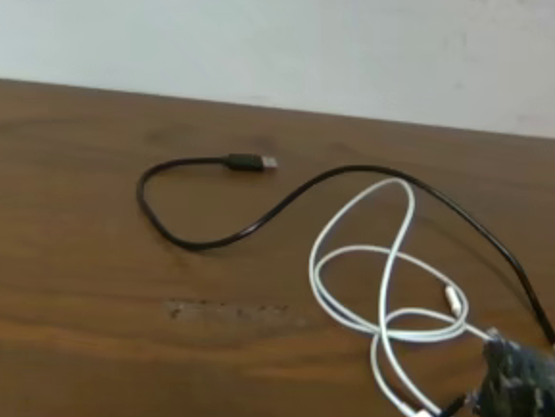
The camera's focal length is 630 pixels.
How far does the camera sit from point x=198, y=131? The estimated depth of point x=198, y=131 from the camera is 53.9 cm.
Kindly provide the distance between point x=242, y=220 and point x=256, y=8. The direct distance between point x=242, y=220 and point x=256, y=8 works out to 21.4 cm.
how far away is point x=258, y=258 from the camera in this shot The range from the camera to point x=258, y=258 is 41.0 cm.
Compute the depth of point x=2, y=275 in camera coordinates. In camera coordinates, point x=2, y=275 has a depth of 34.0 cm.
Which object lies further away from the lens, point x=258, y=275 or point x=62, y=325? Ranking point x=258, y=275 and point x=62, y=325 by depth, the farther comes out as point x=258, y=275.
